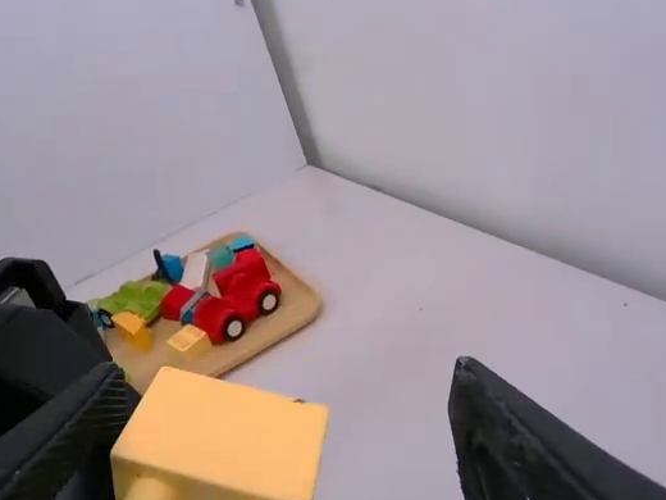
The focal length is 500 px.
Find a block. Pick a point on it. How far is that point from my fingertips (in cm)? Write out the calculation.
Where the fingertips would meet: at (286, 387), depth: about 9.5 cm
Block: at (222, 436), depth: about 8.3 cm
Forward = object depth - fingertip depth = 8.3 - 9.5 = -1.2 cm
Right of the fingertips: about -1.1 cm
Down from the fingertips: about 0.4 cm
Straight-line distance = sqrt(forward^2 + right^2 + down^2) = sqrt((-1.2)^2 + (-1.1)^2 + 0.4^2) = 1.7 cm
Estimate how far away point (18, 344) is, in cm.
11.9
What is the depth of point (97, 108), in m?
0.73
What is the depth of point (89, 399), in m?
0.08
